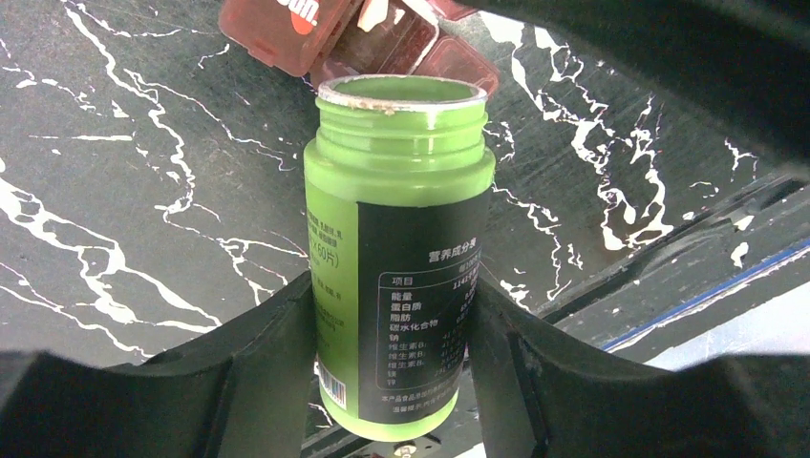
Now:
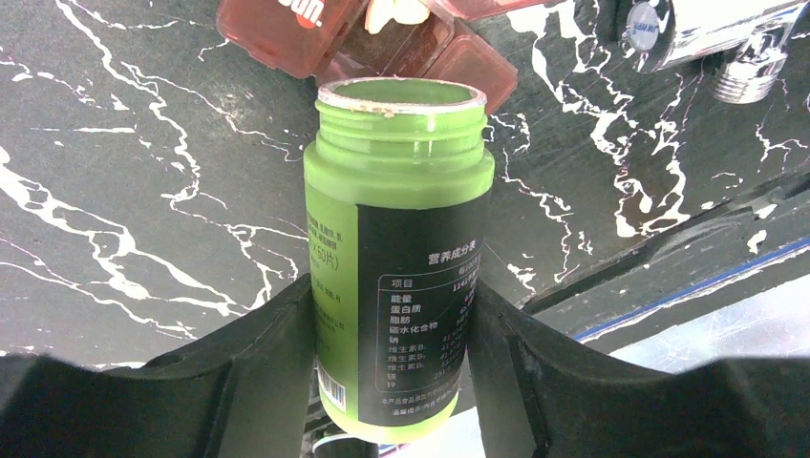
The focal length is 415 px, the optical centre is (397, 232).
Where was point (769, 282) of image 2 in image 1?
[758, 298]
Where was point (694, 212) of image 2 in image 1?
[677, 223]
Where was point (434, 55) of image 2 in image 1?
[421, 56]
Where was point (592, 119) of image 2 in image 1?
[572, 127]
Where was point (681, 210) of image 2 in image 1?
[664, 221]
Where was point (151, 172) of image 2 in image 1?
[146, 182]
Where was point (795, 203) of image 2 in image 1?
[770, 214]
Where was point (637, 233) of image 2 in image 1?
[624, 245]
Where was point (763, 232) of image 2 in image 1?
[745, 244]
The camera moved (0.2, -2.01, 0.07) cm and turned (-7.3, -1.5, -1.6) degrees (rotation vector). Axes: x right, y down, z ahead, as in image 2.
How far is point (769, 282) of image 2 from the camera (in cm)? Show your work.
Match in image 1: (758, 298)
Lens distortion: small
Corrected for the turn = (758, 298) rotated by (7.3, 1.5, 1.6) degrees = (771, 256)
Parallax in y = 256 - 282 = -26 px
Pixels from centre = 256 - 232 = 24 px
Depth = (focal length * move down - pixels from centre * move ahead) / parallax = (415 * (-2.01) - 24 * 0.07) / (-26) = (-834.15 - 1.68) / (-26) = -835.83 / (-26) = 32.1 cm
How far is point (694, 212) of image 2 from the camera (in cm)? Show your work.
Match in image 1: (677, 223)
Lens distortion: small
Corrected for the turn = (677, 223) rotated by (7.3, 1.5, 1.6) degrees = (697, 177)
Parallax in y = 177 - 212 = -35 px
Pixels from centre = 177 - 232 = -55 px
Depth = (focal length * move down - pixels from centre * move ahead) / parallax = (415 * (-2.01) - (-55) * 0.07) / (-35) = (-834.15 - (-3.85)) / (-35) = -830.3 / (-35) = 23.7 cm
